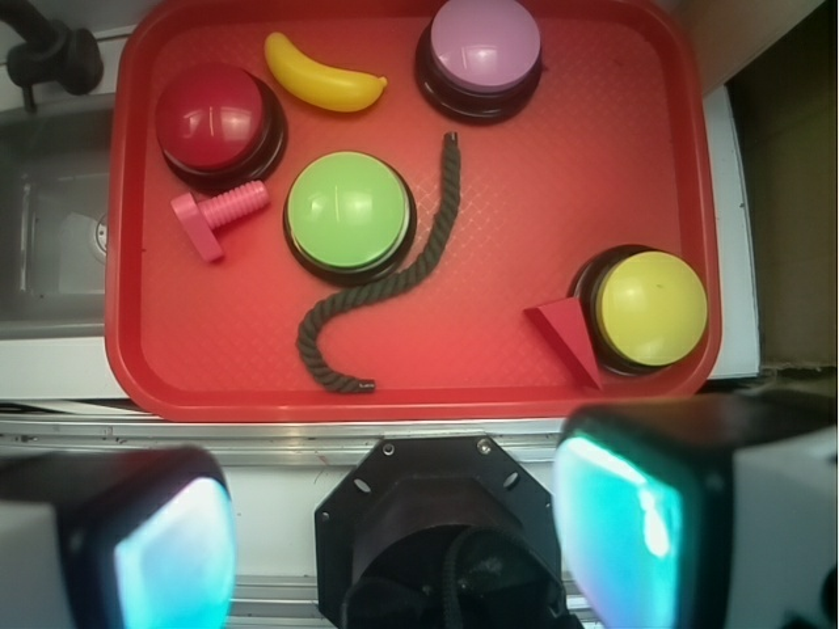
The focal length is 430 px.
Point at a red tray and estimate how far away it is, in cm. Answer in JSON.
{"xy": [526, 367], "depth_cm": 28.8}
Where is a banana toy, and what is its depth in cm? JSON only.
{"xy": [324, 75], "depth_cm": 27.2}
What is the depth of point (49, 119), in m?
0.304
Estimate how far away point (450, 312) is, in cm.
28.9
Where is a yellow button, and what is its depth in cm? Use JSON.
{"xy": [652, 307], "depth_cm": 25.9}
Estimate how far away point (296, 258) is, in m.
0.280
